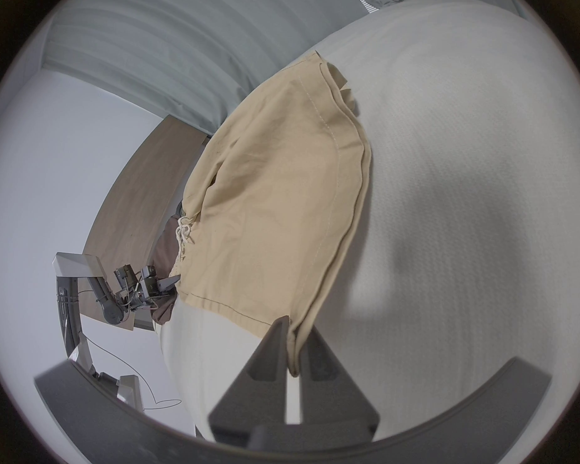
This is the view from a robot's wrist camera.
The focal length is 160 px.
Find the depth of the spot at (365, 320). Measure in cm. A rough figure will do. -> 7 cm
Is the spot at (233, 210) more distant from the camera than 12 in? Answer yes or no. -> no
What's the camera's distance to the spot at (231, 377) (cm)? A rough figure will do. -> 12 cm
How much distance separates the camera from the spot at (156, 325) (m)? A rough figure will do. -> 0.57 m
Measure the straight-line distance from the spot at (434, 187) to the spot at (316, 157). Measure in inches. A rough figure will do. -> 4 in
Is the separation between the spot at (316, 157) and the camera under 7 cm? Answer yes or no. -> no
